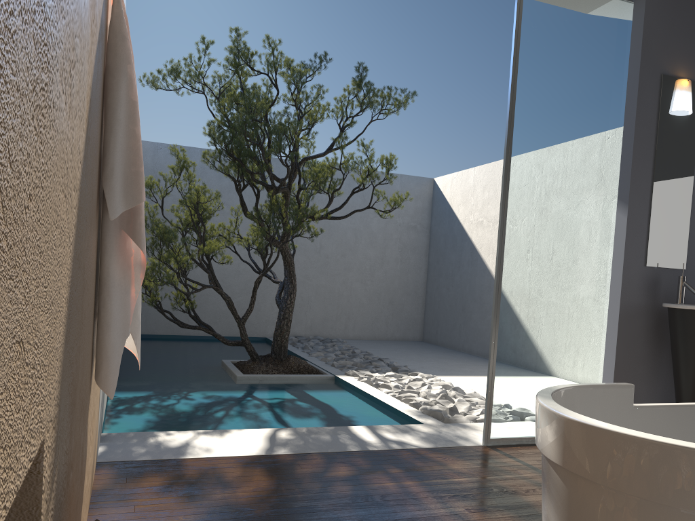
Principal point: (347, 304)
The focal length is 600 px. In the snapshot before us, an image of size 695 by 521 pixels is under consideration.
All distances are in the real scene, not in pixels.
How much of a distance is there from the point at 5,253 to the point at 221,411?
407 cm

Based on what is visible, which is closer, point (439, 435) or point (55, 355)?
point (55, 355)

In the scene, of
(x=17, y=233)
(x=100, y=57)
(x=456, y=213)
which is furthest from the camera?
(x=456, y=213)

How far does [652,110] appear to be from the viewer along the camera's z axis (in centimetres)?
397

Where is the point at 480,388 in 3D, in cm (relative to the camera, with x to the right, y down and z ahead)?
(132, 83, 593)

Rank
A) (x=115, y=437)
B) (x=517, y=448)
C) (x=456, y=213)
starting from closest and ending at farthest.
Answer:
(x=115, y=437)
(x=517, y=448)
(x=456, y=213)

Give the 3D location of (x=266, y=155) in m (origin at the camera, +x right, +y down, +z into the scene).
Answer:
(-0.73, -1.34, 5.41)

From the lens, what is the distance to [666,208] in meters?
4.05

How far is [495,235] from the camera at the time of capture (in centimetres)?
832

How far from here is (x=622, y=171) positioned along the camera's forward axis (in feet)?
13.2

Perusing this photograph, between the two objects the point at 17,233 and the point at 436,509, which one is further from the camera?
the point at 436,509

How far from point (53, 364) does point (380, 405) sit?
165 inches

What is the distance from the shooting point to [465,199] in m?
9.08

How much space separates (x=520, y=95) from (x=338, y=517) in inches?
108

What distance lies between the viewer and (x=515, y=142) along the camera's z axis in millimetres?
3757

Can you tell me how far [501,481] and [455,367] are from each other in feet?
13.8

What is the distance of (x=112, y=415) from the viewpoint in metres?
4.18

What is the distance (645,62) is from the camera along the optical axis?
12.9 ft

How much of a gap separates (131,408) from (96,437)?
1.64m

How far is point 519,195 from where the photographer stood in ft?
12.5

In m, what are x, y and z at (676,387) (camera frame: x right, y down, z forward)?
(2.08, 0.52, 3.79)

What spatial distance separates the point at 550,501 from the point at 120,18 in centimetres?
210

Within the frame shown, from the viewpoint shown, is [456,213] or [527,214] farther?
[456,213]
